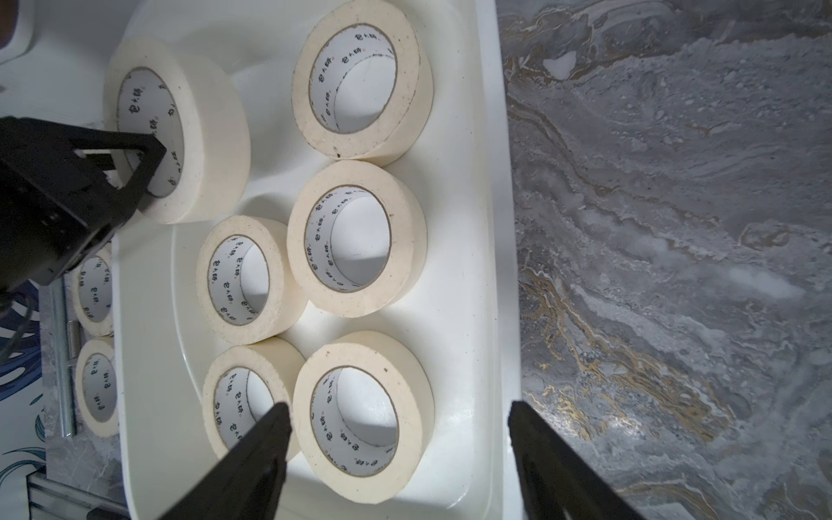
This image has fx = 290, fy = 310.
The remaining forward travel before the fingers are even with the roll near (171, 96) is 0.17 metres.
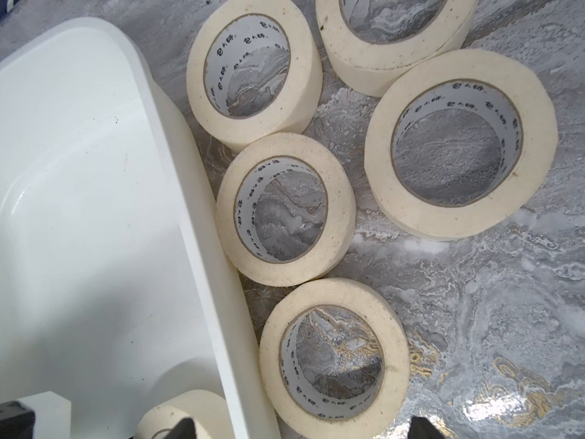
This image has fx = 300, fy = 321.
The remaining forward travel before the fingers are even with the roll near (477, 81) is 0.17 metres.
